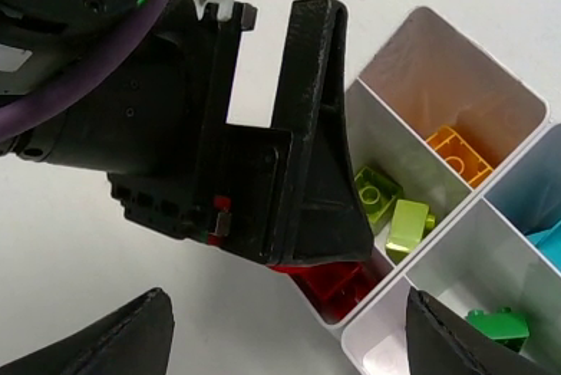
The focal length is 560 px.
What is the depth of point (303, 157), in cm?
20.5
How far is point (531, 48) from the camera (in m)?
0.42
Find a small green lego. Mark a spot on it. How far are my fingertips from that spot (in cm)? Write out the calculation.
Where the fingertips would meet: pixel (287, 304), depth ≈ 14.9 cm
Small green lego: pixel (504, 326), depth ≈ 30.8 cm
Forward = object depth - fingertip depth = 30.8 - 14.9 = 15.9 cm
Right of the fingertips ≈ 11.2 cm
Down from the fingertips ≈ 3.0 cm
Total distance = √(forward² + right² + down²) = √(15.9² + 11.2² + 3.0²) = 19.7 cm
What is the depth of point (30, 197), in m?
0.47
